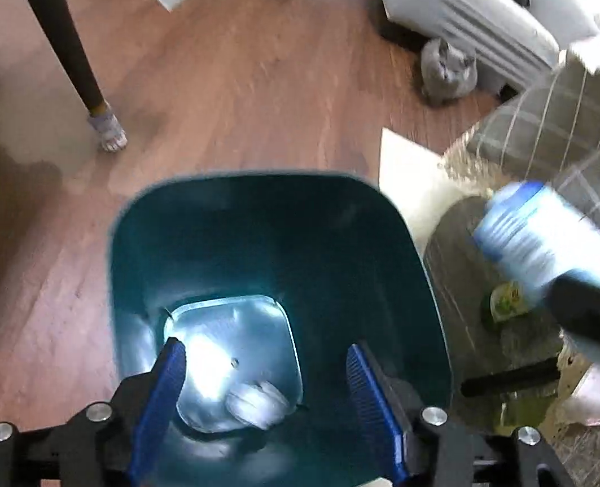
Of pixel (74, 260) and pixel (70, 387), the one sitting further away is pixel (74, 260).
The distance from pixel (507, 386) to pixel (74, 260) is 24.0 inches.
Relative to the camera, pixel (445, 381) sits at a depth of 9.1 inches.
The depth of pixel (507, 386) is 13.0 inches.
From pixel (542, 174) to pixel (242, 49) it is 28.4 inches.
Pixel (542, 174) is at a depth of 11.1 inches.
